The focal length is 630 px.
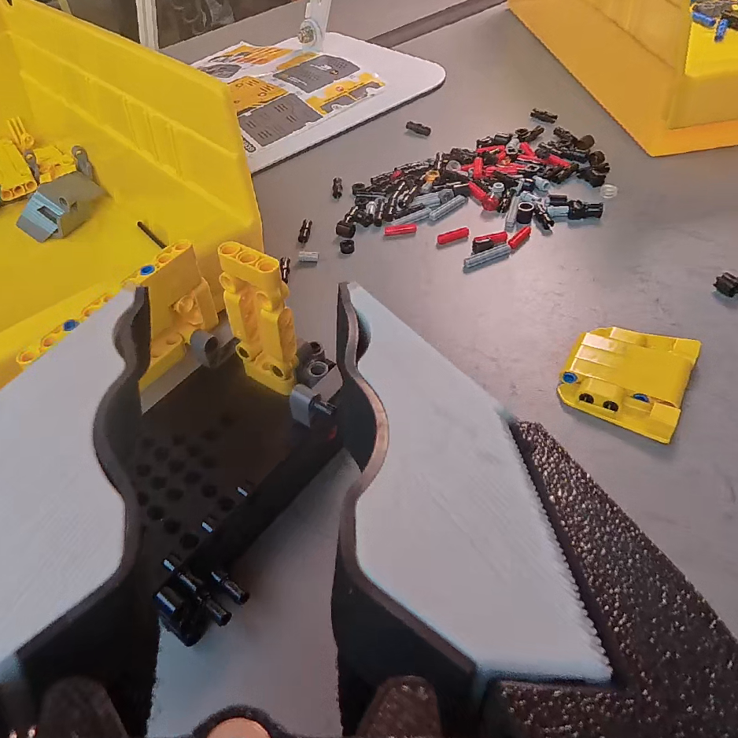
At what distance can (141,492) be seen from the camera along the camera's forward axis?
0.198 meters

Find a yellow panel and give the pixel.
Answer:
[632, 381]

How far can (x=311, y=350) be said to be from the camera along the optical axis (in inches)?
8.85

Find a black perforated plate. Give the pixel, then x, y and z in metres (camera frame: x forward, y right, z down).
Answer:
[219, 472], at (0.203, -0.051, 0.034)

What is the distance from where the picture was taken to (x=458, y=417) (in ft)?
0.329

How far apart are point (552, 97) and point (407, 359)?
37.9cm

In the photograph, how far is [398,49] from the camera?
0.509 m

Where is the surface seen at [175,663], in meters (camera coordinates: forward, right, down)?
(0.186, -0.061, 0.089)

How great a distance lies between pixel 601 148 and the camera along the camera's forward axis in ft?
1.260

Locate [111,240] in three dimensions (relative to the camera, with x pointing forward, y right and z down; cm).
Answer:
(33.8, -15.0, -7.4)

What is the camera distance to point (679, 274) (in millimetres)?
304

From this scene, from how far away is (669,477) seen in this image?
23.2cm

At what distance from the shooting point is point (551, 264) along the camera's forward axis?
312 millimetres
